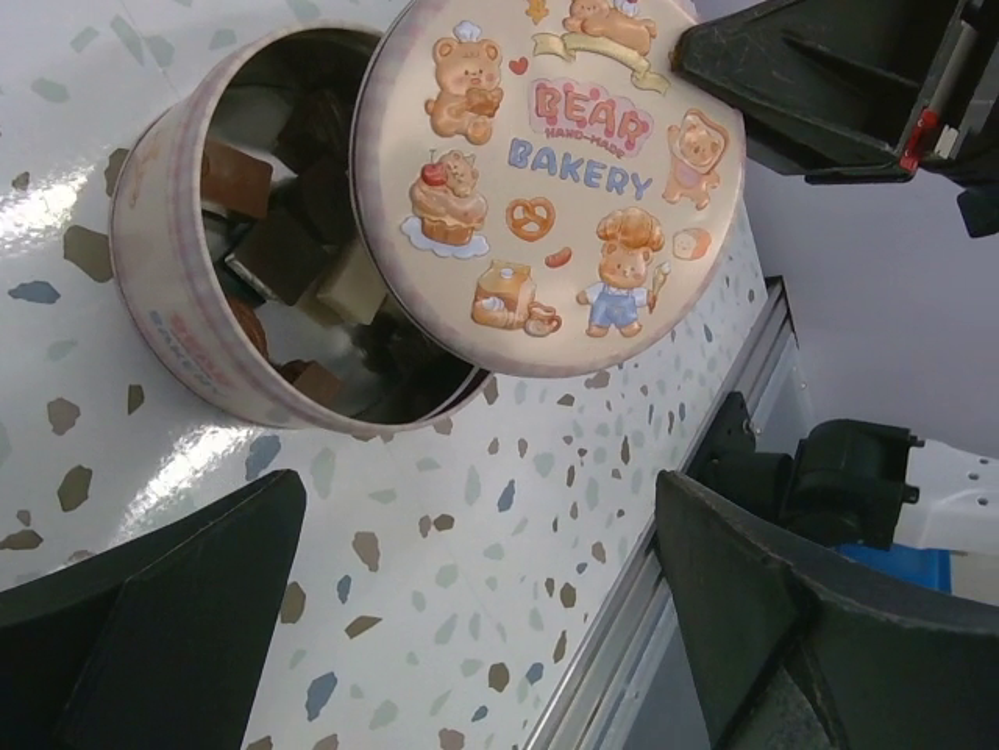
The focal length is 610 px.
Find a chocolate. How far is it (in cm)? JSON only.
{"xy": [234, 178], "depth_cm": 20.2}
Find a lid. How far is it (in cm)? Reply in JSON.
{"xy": [547, 183], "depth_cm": 18.3}
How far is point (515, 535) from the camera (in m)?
0.34
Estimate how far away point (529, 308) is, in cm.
19.1
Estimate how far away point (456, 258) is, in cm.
18.1
